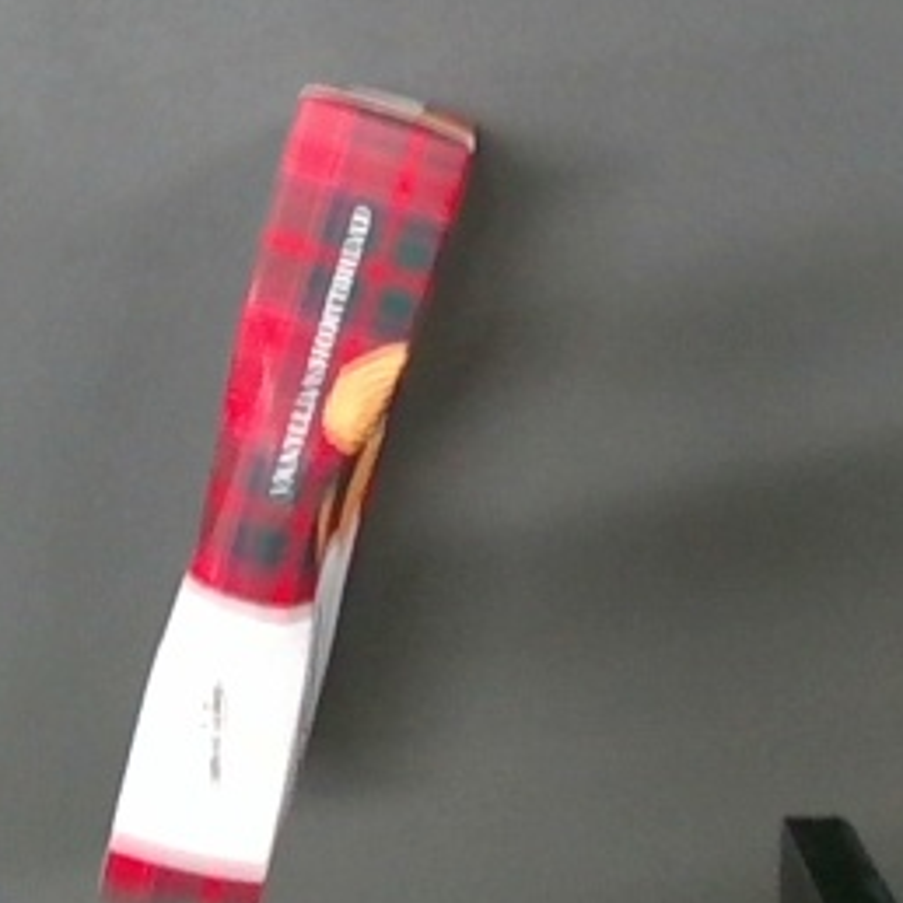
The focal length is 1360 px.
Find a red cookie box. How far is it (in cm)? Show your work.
Location: (288, 488)
Endpoints: (180, 902), (392, 100)
Apparent span = √((392 − 180)² + (902 − 100)²) = 830 px
Real span ≈ 20.7 cm
Depth = focal length × real span ÷ apparent span = 1360 × 20.7 ÷ 830 = 33.9 cm
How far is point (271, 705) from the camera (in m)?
0.340
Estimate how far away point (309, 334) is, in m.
0.306
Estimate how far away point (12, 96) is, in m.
0.395
